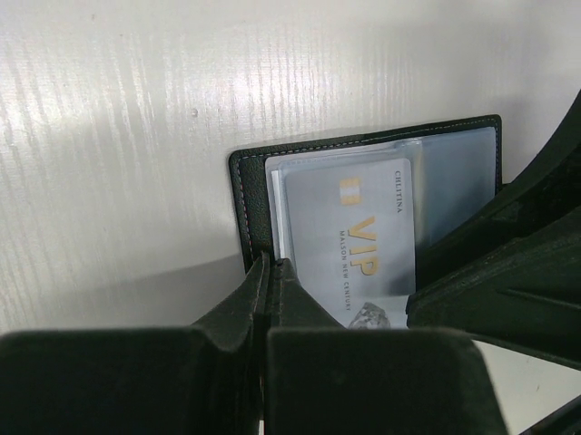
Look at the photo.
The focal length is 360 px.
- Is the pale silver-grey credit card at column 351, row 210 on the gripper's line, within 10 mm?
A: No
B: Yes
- A: No
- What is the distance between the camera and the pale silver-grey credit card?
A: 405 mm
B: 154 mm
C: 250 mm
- B: 154 mm
